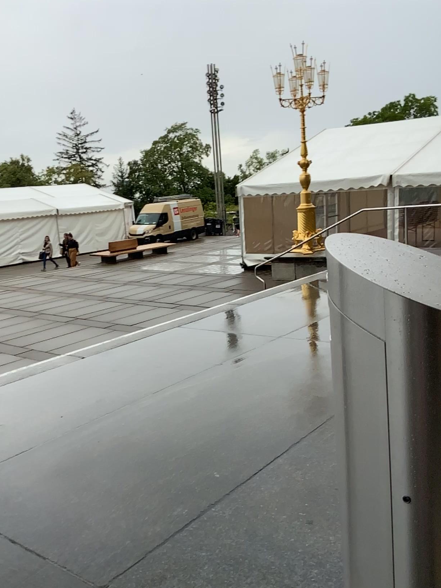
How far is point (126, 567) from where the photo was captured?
2279 mm

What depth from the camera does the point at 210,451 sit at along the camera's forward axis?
128 inches

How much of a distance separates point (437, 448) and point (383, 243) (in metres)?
0.65

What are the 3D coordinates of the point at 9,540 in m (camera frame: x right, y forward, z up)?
(-0.93, 2.52, -1.09)

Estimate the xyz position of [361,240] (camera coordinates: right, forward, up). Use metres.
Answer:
(0.44, 1.81, 0.17)

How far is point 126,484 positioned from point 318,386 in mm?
1704

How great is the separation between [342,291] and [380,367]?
0.22 meters

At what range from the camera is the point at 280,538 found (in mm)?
2397

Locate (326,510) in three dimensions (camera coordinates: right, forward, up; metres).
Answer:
(0.47, 2.57, -0.97)

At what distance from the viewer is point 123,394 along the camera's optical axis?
415 cm

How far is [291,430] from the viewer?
3463 millimetres

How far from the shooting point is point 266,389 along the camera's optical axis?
4158mm

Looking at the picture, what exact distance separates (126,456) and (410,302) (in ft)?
7.44

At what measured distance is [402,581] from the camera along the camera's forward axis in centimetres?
158

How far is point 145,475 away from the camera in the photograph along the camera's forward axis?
3025 millimetres

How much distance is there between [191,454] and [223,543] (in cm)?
88

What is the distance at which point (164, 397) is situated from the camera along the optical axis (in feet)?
13.5
